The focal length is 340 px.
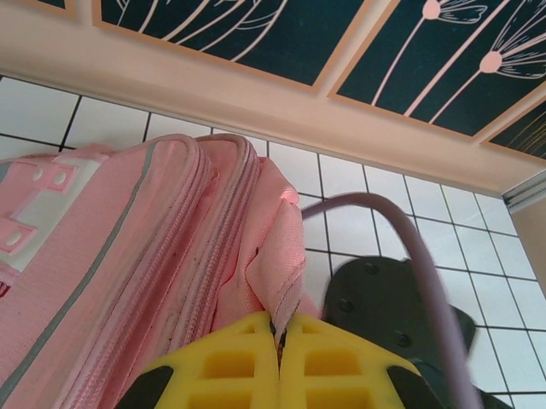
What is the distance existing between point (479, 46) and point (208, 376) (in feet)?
1.918

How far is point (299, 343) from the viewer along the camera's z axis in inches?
2.84

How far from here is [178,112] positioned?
1.821 ft

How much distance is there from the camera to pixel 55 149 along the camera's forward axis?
44.7 centimetres

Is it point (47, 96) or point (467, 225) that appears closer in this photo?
point (47, 96)

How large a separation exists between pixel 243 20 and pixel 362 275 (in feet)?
1.307

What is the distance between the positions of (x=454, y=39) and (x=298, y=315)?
532 mm

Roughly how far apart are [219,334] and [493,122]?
71.4cm

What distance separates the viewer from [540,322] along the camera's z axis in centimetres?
63.4

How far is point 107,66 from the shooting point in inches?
19.28

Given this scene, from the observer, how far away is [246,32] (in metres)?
0.456

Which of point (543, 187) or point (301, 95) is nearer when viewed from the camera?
point (301, 95)

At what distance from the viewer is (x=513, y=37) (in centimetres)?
47.4

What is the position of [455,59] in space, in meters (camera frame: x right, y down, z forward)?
(0.276, -0.221, 0.501)

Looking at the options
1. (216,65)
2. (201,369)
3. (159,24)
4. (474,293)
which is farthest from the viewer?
(474,293)

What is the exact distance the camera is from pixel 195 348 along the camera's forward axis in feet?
0.232

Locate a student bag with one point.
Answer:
(145, 239)

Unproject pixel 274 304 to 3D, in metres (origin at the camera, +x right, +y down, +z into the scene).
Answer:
(0.001, 0.026, 0.088)
